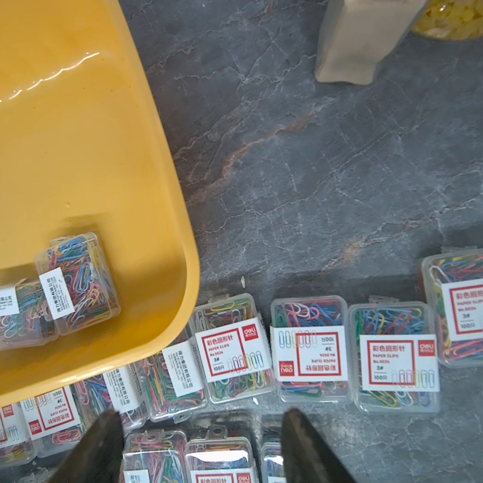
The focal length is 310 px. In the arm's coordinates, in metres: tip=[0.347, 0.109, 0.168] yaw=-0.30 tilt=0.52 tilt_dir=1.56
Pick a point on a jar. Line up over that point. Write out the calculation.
Jar: pixel (480, 2)
Going straight down, the gripper lands at: (233, 328)
Offset right in the image ≈ 0.148 m
Offset up in the image ≈ 0.189 m
Image right, in the arm's axes = (cos(yaw), sin(yaw)) = (cos(-0.30), sin(-0.30)) = (0.955, -0.296)
Image up, in the arm's axes = (-sin(yaw), cos(yaw)) = (0.296, 0.955)
Move = offset right · image right + offset up · image up = 0.148 · (0.955, -0.296) + 0.189 · (0.296, 0.955) = (0.197, 0.137) m
Target = tip + move = (0.347, 0.109) + (0.197, 0.137) = (0.544, 0.246) m
Length of the move = √(0.197² + 0.137²) = 0.240 m
Lined up before moving (within 0.02 m)? 0.240 ≥ 0.02, so no
